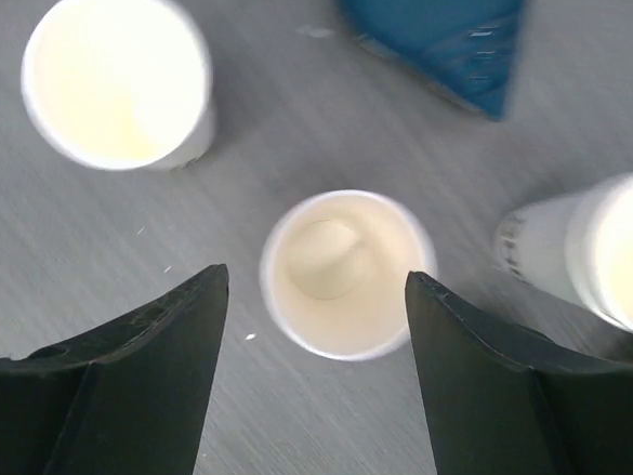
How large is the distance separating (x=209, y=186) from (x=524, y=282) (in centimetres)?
26.1

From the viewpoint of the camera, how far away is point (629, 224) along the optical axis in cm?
21.2

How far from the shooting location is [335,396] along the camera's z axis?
1.085ft

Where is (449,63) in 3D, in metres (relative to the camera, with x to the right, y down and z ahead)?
(0.099, -0.129, 0.309)

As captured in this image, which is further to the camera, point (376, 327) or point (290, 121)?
point (290, 121)

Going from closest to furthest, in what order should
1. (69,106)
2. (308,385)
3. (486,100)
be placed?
(69,106) → (486,100) → (308,385)

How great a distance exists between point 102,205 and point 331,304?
0.184 m

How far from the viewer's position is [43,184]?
1.011ft

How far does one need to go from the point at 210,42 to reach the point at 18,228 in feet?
0.641

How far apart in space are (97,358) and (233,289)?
252 millimetres

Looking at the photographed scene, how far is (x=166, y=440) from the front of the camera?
0.307 ft

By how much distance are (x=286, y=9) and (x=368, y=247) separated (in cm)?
19.2

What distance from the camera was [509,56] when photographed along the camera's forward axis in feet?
1.017

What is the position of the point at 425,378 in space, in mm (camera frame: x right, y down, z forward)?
(31, 40, 120)

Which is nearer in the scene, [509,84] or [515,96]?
[509,84]

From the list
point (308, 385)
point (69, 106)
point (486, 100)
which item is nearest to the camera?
point (69, 106)

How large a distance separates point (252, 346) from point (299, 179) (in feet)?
0.434

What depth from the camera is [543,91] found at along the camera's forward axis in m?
0.336

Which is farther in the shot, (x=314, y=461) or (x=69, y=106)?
(x=314, y=461)

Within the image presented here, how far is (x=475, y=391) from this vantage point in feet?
0.267

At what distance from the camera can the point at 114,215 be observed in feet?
1.026

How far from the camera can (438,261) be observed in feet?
1.096

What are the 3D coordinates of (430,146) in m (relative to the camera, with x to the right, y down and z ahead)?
(0.089, -0.071, 0.330)
